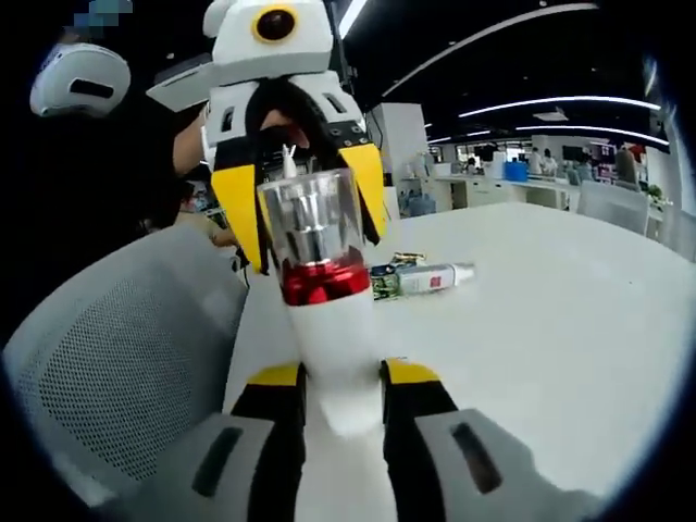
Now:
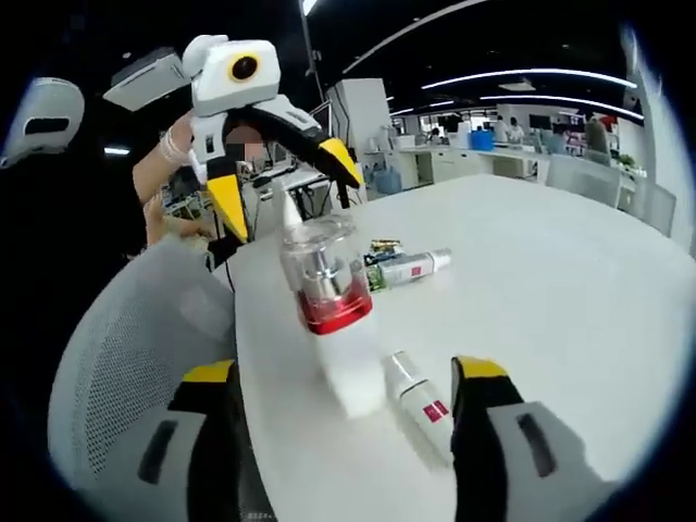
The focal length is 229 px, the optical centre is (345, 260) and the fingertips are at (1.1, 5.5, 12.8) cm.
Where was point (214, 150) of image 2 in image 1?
[232, 128]
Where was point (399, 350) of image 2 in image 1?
[403, 356]
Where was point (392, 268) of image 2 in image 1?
[410, 275]
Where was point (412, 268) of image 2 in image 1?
[431, 277]
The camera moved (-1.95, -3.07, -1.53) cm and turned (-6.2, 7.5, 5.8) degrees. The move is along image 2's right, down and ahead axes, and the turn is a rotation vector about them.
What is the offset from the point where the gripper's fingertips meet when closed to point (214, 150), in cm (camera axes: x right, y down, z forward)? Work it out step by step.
Same point in image 1: (232, 128)
Lens distortion: too large to triangulate
Estimated depth ≈ 14.2 cm
Right of the camera ≈ -10.2 cm
Down from the camera ≈ -8.5 cm
From the fingertips = (right, down, depth) - fingertips = (-10.2, -8.5, 14.2) - (1.1, 5.5, 12.8) = (-11.3, -14.0, 1.4) cm
Would closing now pinch that exact spot? no
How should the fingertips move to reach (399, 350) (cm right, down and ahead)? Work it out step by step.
Same point in image 1: (403, 356)
Lens distortion: small
With the camera's turn undone = (403, 356) rotated by (6.2, -7.5, -5.8) degrees = (378, 322)
Disparity in y = 322 - 350 = -28 px
Pixels from centre = 322 - 260 = 62 px
Depth = (focal length * move down - pixels from centre * move ahead) / disparity = (229 * (-3.07) - 62 * (-1.53)) / (-28) = (-703.03 - (-94.86)) / (-28) = -608.17 / (-28) = 21.7 cm
Right of the camera ≈ 5.5 cm
Down from the camera ≈ 9.3 cm
From the fingertips = (right, down, depth) - fingertips = (5.5, 9.3, 21.7) - (1.1, 5.5, 12.8) = (4.4, 3.8, 8.9) cm
Would closing now pinch that exact spot? no
